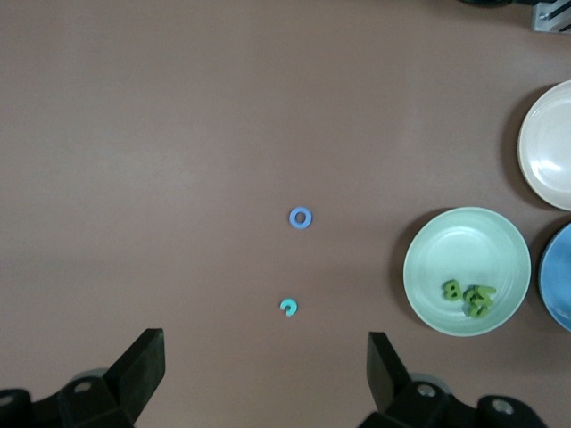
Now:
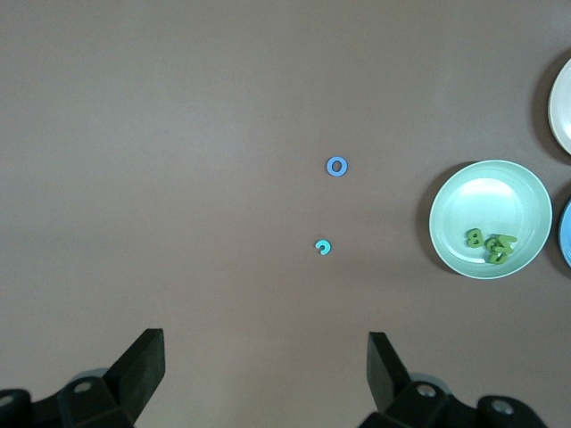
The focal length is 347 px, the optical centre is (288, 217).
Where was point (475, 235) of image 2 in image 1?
[452, 287]
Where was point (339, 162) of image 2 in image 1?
[303, 213]
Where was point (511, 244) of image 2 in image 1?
[491, 296]
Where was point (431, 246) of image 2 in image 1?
[406, 301]
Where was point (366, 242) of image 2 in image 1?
[336, 300]
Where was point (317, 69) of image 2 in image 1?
[274, 114]
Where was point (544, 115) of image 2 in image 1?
[514, 158]
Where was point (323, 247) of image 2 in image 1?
[289, 307]
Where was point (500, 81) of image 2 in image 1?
[468, 124]
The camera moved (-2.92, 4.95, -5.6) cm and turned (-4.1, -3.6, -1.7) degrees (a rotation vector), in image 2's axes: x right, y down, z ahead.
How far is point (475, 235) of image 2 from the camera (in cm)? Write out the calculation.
Match in image 1: (452, 287)
Lens distortion: small
With the camera's turn undone = (452, 287) rotated by (4.1, 3.6, 1.7) degrees = (475, 269)
Parallax in y = 269 - 235 = 34 px
Pixels from centre = 269 - 217 = 52 px
Depth = (focal length · move down - pixels from centre · move ahead) / parallax = (347 · 4.95 - 52 · (-5.6)) / 34 = (1717.65 - (-291.2)) / 34 = 2008.85 / 34 = 59.1 cm
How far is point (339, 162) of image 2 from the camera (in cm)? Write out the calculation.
Match in image 1: (303, 213)
Lens distortion: small
With the camera's turn undone = (303, 213) rotated by (4.1, 3.6, 1.7) degrees = (326, 189)
Parallax in y = 189 - 162 = 27 px
Pixels from centre = 189 - 217 = -28 px
Depth = (focal length · move down - pixels from centre · move ahead) / parallax = (347 · 4.95 - (-28) · (-5.6)) / 27 = (1717.65 - 156.8) / 27 = 1560.85 / 27 = 57.8 cm
